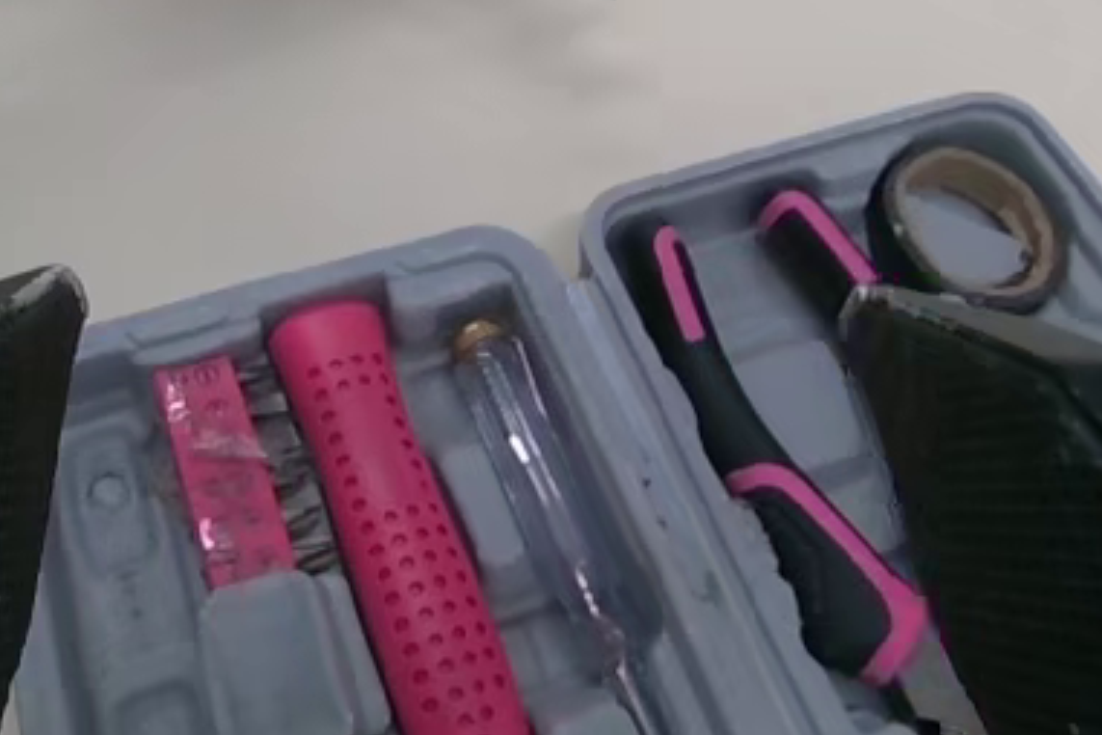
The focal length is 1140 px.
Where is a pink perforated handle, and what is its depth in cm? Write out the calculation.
Pixel: (426, 614)
Edges: (358, 590), (467, 551)
Size in the image = √((467 - 358)² + (590 - 551)²) = 116 px
True size ≈ 2.1 cm
Depth = focal length × true size / size in the image = 1140 × 2.1 / 116 = 20.6 cm
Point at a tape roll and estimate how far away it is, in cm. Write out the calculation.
Pixel: (967, 175)
Edges: (873, 200), (1068, 252)
Size in the image = √((1068 - 873)² + (252 - 200)²) = 202 px
True size ≈ 4.5 cm
Depth = focal length × true size / size in the image = 1140 × 4.5 / 202 = 25.4 cm
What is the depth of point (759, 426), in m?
0.224
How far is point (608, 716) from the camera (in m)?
0.196
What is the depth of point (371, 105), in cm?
28.1
